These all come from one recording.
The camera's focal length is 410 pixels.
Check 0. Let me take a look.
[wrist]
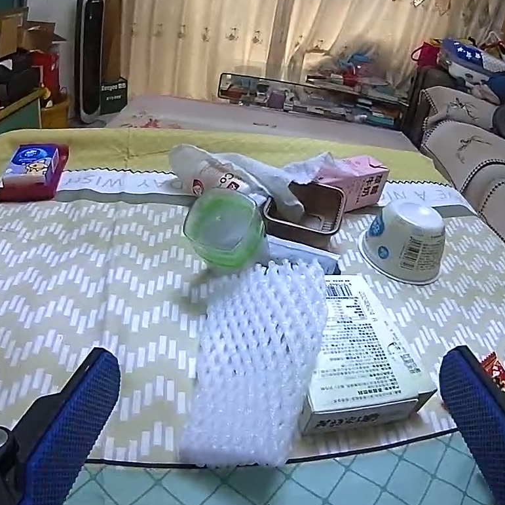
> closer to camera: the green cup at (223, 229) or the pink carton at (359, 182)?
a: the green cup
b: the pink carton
a
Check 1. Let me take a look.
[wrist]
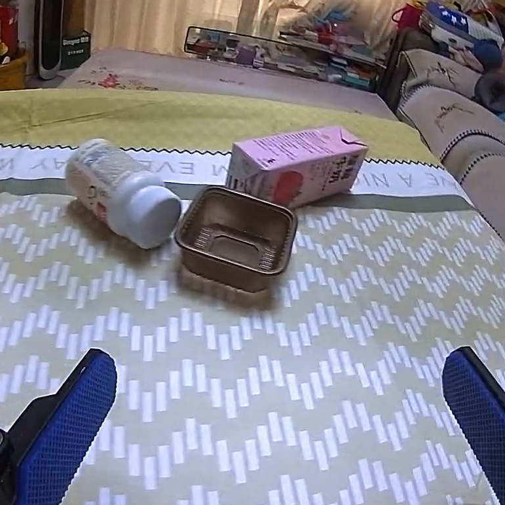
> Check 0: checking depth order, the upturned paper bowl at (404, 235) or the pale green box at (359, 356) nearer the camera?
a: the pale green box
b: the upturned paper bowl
a
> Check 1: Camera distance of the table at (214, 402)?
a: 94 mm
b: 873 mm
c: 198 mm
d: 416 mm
c
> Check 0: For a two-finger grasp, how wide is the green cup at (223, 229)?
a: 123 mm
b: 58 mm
b
